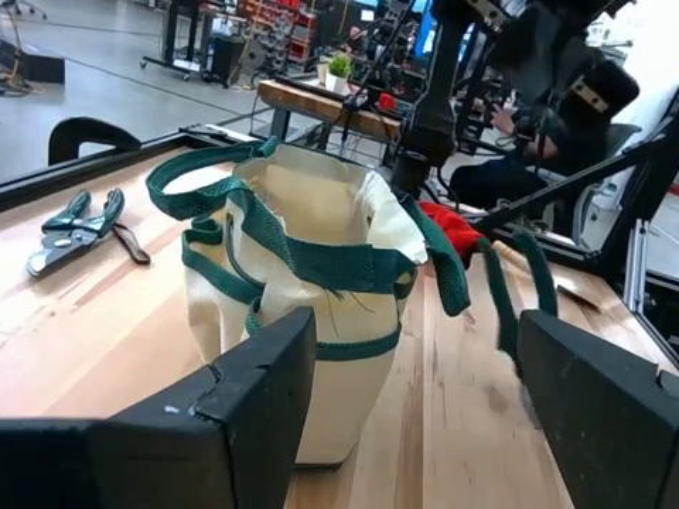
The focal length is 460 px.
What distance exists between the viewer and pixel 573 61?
1.204 ft

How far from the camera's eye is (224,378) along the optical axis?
7.2cm

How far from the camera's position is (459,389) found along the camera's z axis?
349 millimetres

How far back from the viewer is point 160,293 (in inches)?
14.28

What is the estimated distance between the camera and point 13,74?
3.257 m

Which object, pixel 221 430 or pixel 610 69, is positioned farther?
pixel 610 69

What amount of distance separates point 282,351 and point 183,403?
0.021m

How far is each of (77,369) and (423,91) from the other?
587 millimetres

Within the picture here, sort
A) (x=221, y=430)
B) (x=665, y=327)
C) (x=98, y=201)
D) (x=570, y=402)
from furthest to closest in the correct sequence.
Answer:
(x=665, y=327) → (x=98, y=201) → (x=570, y=402) → (x=221, y=430)

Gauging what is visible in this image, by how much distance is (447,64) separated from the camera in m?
0.650

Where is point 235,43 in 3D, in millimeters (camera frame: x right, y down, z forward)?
(-900, -1854, 4104)

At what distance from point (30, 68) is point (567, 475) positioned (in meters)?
4.094

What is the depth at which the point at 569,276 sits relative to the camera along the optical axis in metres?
0.667

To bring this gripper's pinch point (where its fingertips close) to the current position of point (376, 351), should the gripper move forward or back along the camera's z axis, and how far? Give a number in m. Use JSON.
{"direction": "forward", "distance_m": 0.104}

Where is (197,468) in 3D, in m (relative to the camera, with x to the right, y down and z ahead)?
(-0.016, 0.024, 0.052)

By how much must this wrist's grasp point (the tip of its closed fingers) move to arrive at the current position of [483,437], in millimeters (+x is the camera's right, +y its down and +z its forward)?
(80, 107, 201)

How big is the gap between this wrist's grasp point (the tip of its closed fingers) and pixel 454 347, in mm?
307

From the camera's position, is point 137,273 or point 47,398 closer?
point 47,398

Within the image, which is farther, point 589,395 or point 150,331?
point 150,331

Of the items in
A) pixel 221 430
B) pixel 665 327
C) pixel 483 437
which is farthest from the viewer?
pixel 665 327

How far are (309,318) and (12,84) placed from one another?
3847 millimetres

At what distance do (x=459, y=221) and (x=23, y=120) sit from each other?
9.273ft

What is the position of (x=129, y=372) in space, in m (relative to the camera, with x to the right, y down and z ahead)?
(-0.126, 0.071, 0.286)

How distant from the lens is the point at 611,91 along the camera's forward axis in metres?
0.385

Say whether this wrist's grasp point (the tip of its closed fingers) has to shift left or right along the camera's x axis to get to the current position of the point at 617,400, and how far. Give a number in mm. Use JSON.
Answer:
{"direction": "right", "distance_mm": 23}

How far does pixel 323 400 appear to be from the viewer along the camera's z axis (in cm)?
22.2

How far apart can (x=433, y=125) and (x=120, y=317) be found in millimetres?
515
